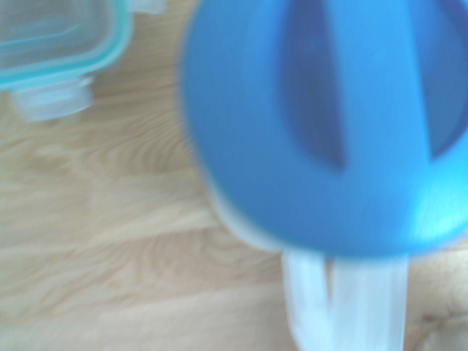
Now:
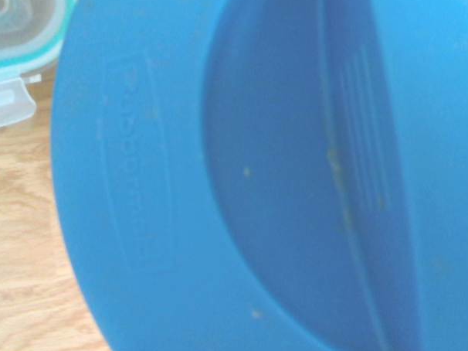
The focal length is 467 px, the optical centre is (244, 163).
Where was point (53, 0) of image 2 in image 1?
[107, 21]
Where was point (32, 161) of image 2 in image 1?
[75, 150]
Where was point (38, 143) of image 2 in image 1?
[83, 134]
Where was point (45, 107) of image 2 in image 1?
[87, 106]
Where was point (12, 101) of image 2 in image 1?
[67, 97]
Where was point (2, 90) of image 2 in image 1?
[65, 86]
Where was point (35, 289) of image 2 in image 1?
[72, 253]
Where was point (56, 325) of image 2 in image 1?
[89, 284]
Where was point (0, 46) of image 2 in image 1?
[66, 53]
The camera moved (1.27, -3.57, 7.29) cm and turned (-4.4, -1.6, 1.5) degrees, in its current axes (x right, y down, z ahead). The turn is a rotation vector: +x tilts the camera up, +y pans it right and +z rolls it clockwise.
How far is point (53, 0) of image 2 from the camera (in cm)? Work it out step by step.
Same point in image 1: (107, 21)
Lens distortion: small
Without the rotation = (107, 21) rotated by (4.4, 1.6, -1.5) degrees = (113, -14)
Parallax in x = 113 - 53 = 60 px
Pixels from centre = 113 - 244 = -131 px
Depth = (focal length * move right - pixels from centre * move ahead) / parallax = (467 * 1.27 - (-131) * 7.29) / 60 = (593.09 - (-954.99)) / 60 = 1548.08 / 60 = 25.8 cm
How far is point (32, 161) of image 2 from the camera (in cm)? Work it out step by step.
Same point in image 1: (75, 150)
Lens distortion: small
Without the rotation = (75, 150) rotated by (4.4, 1.6, -1.5) degrees = (88, 119)
Parallax in x = 88 - 32 = 56 px
Pixels from centre = 88 - 244 = -156 px
Depth = (focal length * move right - pixels from centre * move ahead) / parallax = (467 * 1.27 - (-156) * 7.29) / 56 = (593.09 - (-1137.24)) / 56 = 1730.33 / 56 = 30.9 cm
